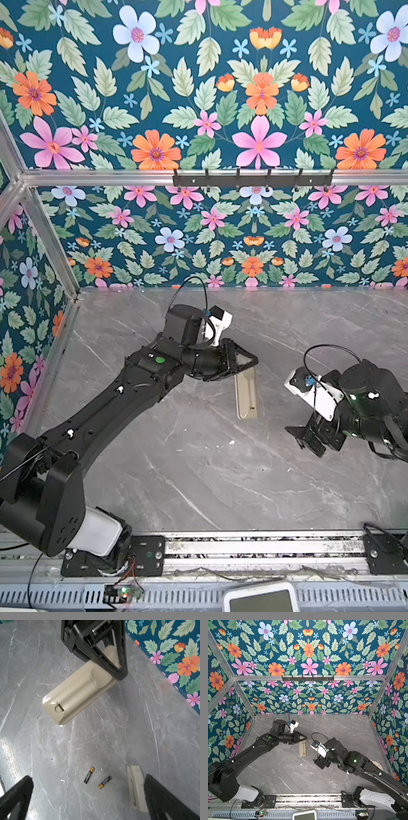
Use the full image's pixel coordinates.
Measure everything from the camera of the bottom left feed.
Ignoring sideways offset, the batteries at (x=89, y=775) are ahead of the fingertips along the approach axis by 14.8 centimeters.
